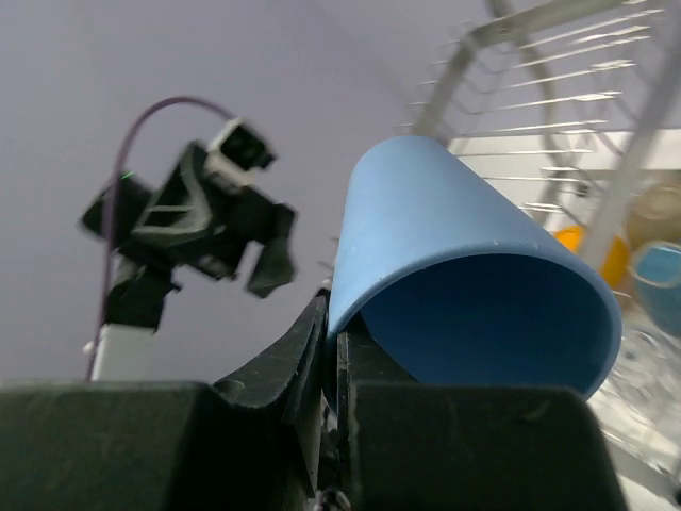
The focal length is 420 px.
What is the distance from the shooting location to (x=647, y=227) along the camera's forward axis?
19.83 inches

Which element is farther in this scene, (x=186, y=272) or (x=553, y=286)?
(x=186, y=272)

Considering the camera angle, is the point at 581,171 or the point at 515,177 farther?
the point at 515,177

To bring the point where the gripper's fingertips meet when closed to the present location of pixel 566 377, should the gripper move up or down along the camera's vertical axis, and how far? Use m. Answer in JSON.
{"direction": "down", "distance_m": 0.021}

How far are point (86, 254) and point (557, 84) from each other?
805 mm

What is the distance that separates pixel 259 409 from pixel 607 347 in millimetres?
113

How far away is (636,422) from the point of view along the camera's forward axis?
0.501m

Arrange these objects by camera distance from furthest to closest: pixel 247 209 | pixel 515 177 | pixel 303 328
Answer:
pixel 515 177 → pixel 247 209 → pixel 303 328

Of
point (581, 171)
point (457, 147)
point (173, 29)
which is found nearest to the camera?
point (581, 171)

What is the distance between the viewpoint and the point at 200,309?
864 millimetres

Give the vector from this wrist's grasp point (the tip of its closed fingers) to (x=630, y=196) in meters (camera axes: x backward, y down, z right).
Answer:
(-0.136, -0.058, 0.200)

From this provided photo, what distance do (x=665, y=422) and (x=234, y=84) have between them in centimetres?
86.6

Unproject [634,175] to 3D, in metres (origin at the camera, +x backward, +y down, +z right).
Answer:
(-0.290, -0.055, 0.200)

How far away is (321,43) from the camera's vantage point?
89.4 cm

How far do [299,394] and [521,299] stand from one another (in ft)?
0.393

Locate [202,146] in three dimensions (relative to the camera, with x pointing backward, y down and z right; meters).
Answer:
(-0.379, -0.097, -0.133)

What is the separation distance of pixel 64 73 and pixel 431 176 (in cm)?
77.7

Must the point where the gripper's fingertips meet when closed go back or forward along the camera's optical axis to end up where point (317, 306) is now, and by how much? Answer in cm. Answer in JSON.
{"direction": "back", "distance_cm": 1.9}

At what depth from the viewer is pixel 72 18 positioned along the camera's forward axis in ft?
2.214

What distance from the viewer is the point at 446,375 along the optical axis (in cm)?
15.8

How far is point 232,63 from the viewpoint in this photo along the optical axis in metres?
0.812

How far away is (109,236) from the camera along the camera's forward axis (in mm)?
411

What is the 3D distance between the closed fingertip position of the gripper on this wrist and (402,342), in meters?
0.039

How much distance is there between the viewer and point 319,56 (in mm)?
897

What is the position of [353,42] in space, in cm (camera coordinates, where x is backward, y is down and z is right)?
(-92.4, -46.9, 1.1)

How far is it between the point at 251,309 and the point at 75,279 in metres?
0.339

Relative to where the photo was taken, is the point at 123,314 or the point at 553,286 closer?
the point at 553,286
